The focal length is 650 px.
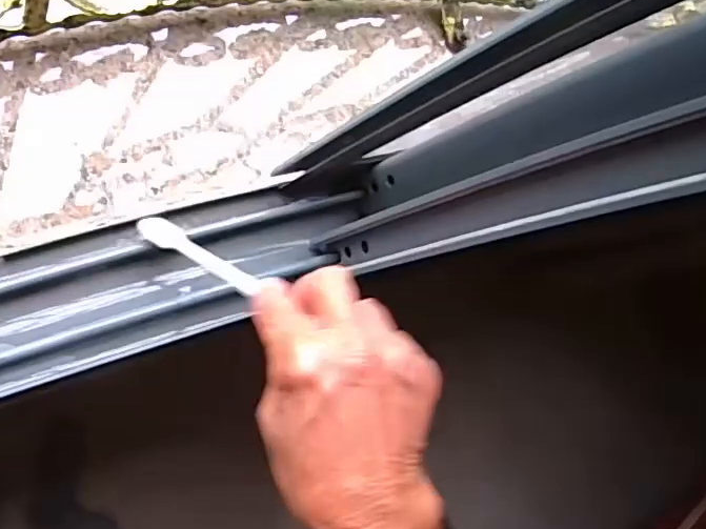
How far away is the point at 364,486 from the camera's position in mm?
248

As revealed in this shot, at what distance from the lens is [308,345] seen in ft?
0.826

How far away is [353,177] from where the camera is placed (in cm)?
44.5

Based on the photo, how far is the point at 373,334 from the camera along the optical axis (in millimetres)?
268
